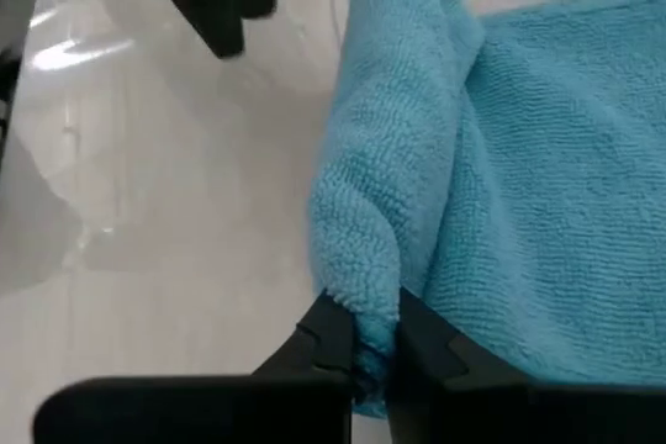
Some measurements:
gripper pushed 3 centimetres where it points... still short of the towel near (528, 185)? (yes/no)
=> Yes
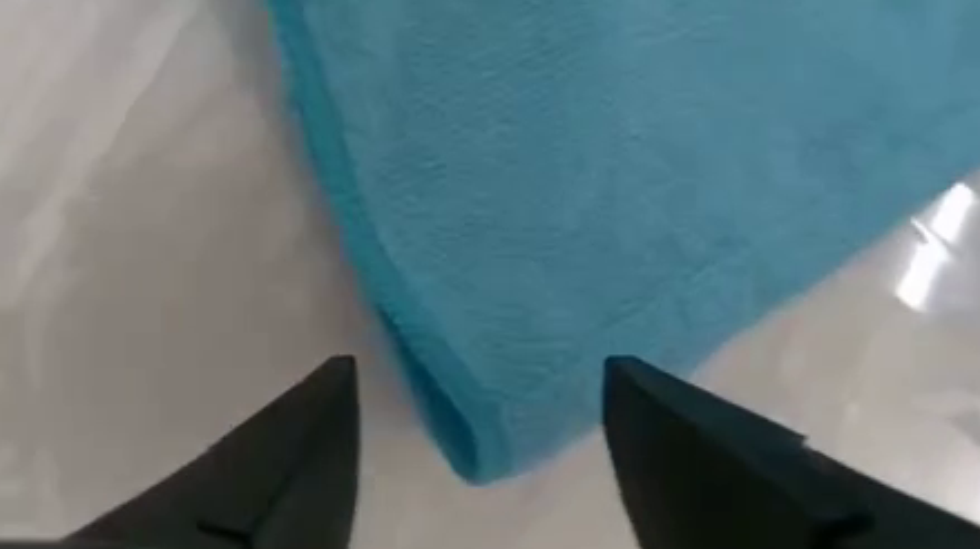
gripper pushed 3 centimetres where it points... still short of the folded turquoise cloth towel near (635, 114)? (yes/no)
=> Yes
